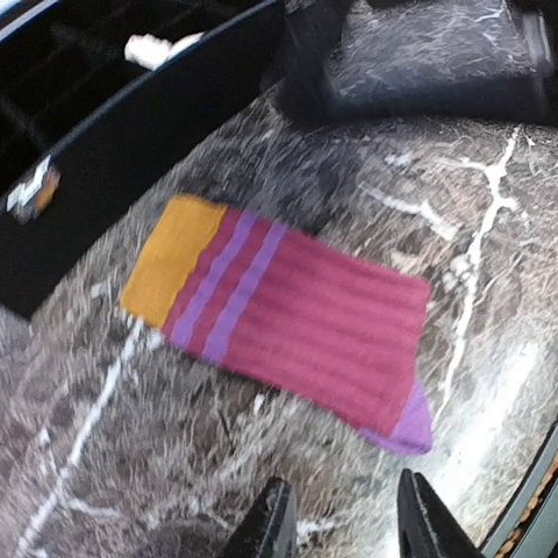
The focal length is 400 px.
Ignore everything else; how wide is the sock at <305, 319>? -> about 7.7 centimeters
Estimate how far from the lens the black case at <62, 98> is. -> about 21.1 centimeters
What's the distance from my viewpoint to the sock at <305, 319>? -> about 19.6 centimeters
